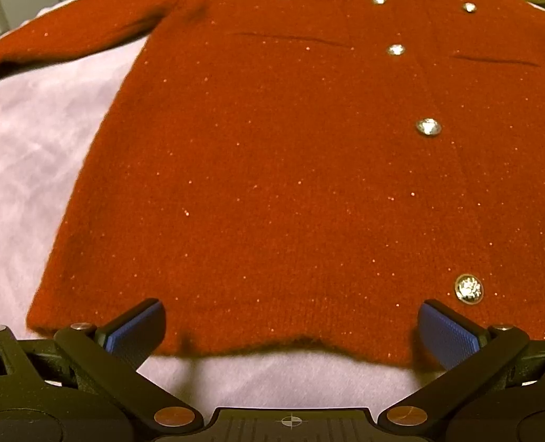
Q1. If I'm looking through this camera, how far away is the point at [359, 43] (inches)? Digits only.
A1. 12.7

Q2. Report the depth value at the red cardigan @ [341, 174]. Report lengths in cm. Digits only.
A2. 23.0

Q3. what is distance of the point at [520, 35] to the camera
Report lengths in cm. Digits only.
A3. 33.8

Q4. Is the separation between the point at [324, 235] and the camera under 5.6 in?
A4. No

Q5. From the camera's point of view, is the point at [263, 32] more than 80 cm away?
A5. No

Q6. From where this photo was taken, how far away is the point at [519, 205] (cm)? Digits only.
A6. 21.2

